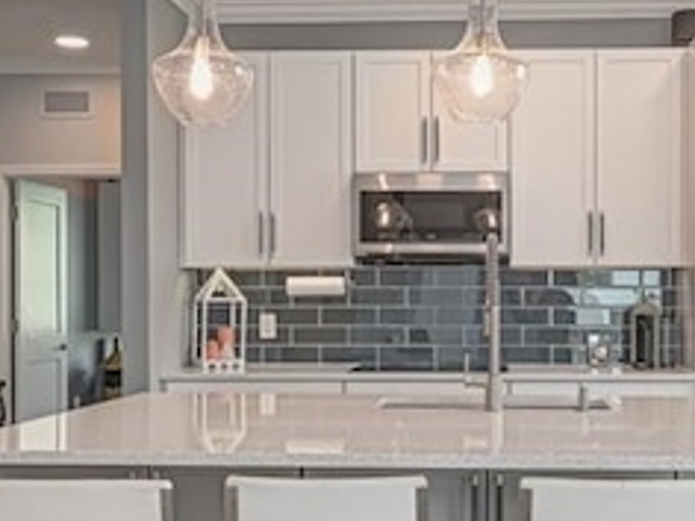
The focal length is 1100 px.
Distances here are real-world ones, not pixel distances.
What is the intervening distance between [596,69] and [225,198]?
1853 mm

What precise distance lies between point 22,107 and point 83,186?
1.66m

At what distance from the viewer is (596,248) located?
5090 millimetres

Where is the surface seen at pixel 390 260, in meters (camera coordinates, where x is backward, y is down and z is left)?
(-5.23, 0.00, -0.21)

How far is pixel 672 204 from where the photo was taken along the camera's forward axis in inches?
198

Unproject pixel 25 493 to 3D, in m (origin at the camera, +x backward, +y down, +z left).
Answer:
(-2.32, 0.48, 0.65)

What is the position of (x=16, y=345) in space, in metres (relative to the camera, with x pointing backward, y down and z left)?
(-7.02, 0.53, 2.01)

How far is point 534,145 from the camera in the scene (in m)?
5.15

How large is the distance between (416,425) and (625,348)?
2722mm

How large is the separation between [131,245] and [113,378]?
3.66 m

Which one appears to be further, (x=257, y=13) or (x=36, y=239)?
(x=36, y=239)

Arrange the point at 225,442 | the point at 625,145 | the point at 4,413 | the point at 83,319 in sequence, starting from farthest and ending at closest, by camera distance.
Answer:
the point at 83,319 > the point at 4,413 > the point at 625,145 > the point at 225,442

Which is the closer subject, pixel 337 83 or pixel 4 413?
pixel 337 83

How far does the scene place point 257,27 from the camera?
5.64m

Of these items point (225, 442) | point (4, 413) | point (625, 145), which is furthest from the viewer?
point (4, 413)

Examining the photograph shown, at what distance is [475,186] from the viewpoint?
16.9 feet

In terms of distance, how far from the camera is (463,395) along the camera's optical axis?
12.0ft

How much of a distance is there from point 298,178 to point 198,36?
2114 mm

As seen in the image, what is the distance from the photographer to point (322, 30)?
18.3 ft

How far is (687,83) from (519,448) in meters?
3.09

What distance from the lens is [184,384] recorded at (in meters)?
5.04

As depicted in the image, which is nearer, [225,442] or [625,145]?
[225,442]

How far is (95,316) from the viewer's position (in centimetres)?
857
